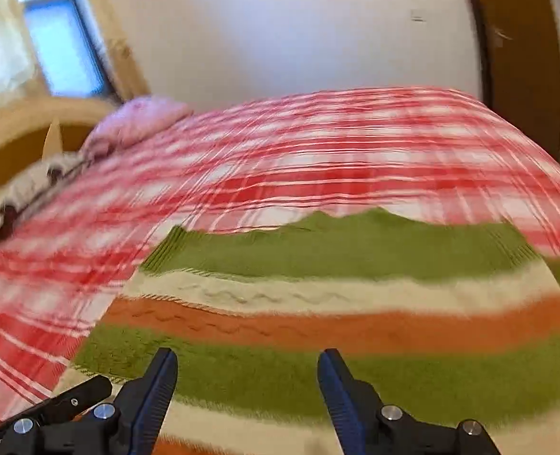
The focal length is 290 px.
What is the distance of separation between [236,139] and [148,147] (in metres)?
0.495

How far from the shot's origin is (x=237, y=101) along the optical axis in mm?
2243

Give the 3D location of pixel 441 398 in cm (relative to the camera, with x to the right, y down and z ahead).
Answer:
(10.5, 9.9, 13.9)

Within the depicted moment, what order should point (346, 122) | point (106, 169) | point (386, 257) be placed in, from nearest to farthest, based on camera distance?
point (386, 257) → point (346, 122) → point (106, 169)

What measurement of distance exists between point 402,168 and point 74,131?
170.2 centimetres

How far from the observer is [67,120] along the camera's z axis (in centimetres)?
128.4

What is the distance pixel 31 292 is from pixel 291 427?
1.611 feet

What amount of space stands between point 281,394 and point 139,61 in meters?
2.376

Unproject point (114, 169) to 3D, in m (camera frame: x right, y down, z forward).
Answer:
(-0.575, -0.229, 0.917)

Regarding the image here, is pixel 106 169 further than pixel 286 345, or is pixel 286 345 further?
pixel 106 169

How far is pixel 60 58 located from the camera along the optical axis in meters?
1.331

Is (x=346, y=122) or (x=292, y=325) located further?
(x=346, y=122)

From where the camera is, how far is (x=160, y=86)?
2109 millimetres

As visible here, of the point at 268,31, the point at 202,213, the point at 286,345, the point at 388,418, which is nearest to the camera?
the point at 388,418

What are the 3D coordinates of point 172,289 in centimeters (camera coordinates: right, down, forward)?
(-10.0, 5.6, 25.5)

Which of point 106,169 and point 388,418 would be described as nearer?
point 388,418

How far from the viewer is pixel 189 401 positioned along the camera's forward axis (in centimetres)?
17.2

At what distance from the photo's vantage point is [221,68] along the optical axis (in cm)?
208.1

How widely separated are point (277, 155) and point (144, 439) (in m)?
0.528

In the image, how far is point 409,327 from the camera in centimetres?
17.8

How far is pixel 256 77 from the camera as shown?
2.098 meters

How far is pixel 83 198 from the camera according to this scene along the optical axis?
736mm

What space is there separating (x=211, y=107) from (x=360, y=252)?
93.21 inches
